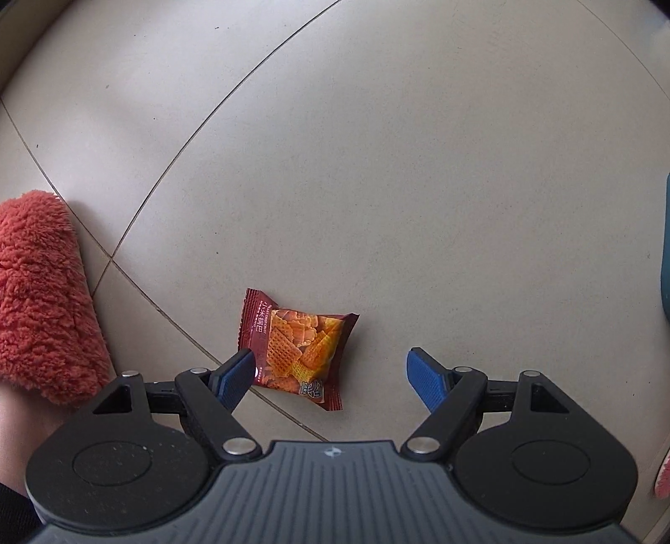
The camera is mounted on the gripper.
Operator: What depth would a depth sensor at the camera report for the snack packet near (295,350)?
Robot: The z-distance from the camera to the snack packet near (295,350) is 16.1 cm.
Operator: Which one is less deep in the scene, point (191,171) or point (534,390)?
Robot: Measured from the camera, the closer of point (191,171) and point (534,390) is point (534,390).
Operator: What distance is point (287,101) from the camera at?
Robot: From where the picture was taken, point (287,101) is about 17.3 cm away.
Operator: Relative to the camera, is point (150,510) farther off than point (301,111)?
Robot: No
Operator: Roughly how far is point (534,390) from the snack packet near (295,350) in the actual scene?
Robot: The estimated distance from the snack packet near (295,350) to point (534,390) is 11.8 cm.
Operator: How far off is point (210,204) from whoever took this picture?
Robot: Along the camera's viewing axis, point (210,204) is 17.7 cm out.
